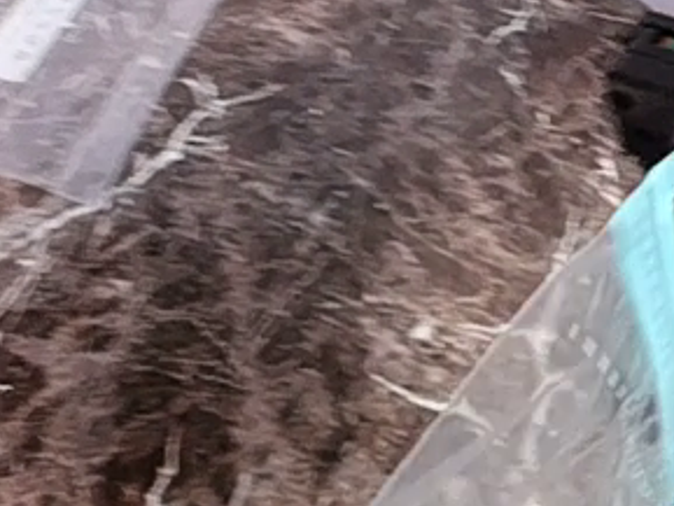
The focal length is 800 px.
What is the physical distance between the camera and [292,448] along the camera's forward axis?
341 millimetres

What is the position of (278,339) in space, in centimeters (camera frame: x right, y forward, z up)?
(-2.7, 37.0, -4.0)

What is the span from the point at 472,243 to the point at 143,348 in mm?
190

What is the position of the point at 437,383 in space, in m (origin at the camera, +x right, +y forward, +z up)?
(0.048, 0.380, -0.063)

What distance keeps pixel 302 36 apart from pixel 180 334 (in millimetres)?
226

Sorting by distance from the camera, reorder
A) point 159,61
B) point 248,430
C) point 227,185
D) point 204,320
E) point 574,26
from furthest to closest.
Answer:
1. point 574,26
2. point 159,61
3. point 227,185
4. point 204,320
5. point 248,430

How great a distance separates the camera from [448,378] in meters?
0.38

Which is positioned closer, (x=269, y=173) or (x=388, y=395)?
(x=388, y=395)

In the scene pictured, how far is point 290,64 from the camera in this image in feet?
1.57

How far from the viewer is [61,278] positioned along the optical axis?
0.36 metres

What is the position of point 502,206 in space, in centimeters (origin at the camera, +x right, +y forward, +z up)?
(9.7, 46.2, 2.8)

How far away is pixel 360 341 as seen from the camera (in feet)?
1.25

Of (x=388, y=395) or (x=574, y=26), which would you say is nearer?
(x=388, y=395)

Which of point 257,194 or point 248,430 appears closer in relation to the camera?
point 248,430

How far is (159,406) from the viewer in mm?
335

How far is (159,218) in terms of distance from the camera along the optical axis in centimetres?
38.9

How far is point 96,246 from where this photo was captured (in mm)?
371

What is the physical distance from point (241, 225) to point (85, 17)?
0.566 feet

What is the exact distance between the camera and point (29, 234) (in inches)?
14.27

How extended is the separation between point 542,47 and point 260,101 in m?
0.24

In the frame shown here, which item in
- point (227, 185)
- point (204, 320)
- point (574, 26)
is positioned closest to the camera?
point (204, 320)

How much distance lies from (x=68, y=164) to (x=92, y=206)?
0.094 feet
